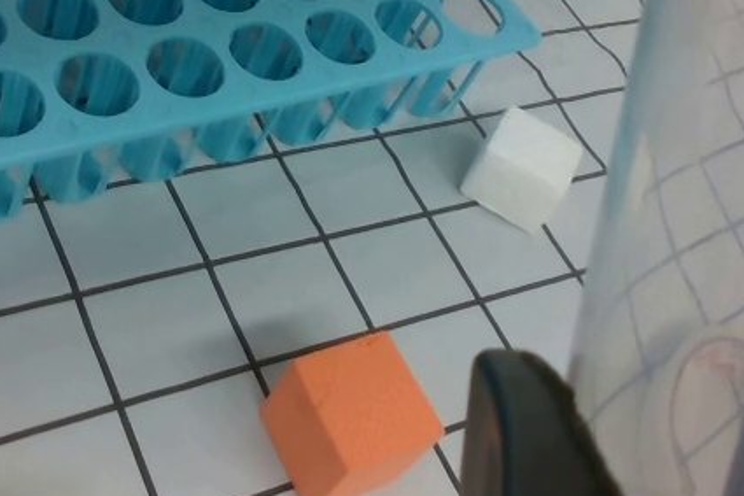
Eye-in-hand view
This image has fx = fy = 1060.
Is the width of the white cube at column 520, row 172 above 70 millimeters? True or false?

false

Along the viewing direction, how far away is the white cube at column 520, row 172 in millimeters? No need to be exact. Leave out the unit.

424

